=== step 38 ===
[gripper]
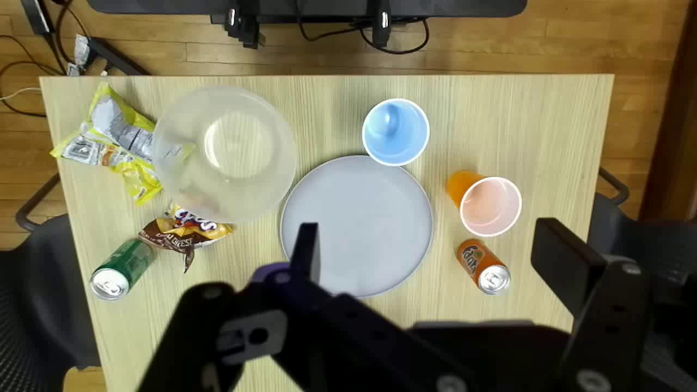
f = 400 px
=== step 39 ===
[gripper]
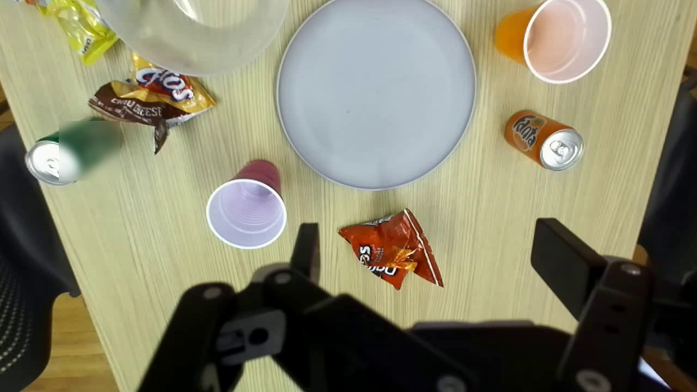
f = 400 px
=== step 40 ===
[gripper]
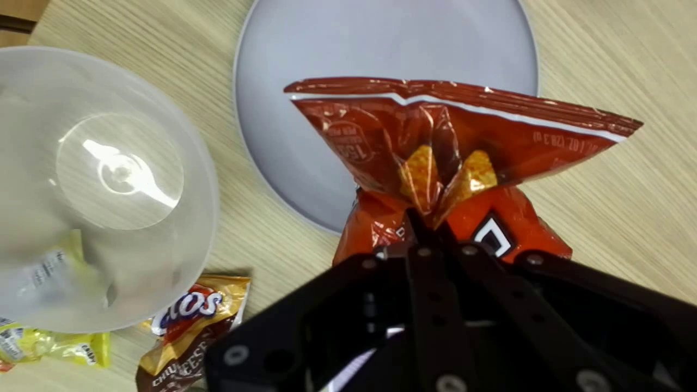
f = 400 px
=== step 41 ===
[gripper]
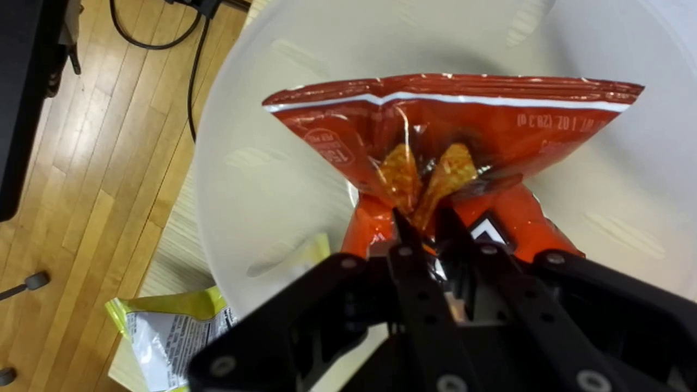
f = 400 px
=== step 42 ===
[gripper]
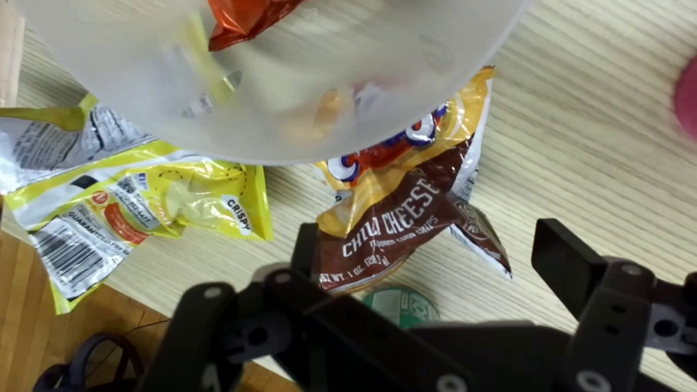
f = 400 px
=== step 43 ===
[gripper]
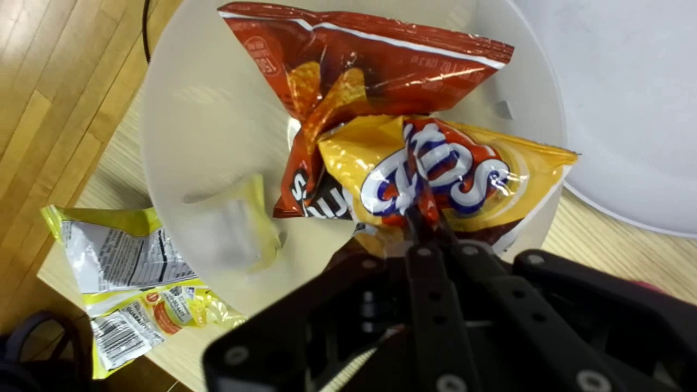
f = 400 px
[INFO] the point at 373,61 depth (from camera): 16.0 cm.
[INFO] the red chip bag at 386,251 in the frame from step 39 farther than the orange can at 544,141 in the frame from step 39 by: 10.6 cm.
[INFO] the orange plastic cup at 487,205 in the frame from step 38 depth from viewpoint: 68.6 cm.
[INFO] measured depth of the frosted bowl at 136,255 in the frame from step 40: 36.3 cm.
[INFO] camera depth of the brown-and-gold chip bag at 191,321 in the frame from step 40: 36.1 cm.
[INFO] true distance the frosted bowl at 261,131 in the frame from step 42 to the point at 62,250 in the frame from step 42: 13.4 cm.
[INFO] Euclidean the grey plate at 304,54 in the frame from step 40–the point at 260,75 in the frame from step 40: 4.2 cm.
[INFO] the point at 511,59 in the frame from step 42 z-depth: 20.1 cm.
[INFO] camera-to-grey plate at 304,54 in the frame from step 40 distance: 33.4 cm.
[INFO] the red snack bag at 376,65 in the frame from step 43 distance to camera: 16.1 cm.
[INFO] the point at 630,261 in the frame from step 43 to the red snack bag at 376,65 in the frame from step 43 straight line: 22.3 cm.
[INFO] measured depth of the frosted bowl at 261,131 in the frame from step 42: 17.6 cm.
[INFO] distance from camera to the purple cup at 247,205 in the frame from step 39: 54.4 cm.
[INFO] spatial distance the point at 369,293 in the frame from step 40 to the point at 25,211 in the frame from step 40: 32.6 cm.
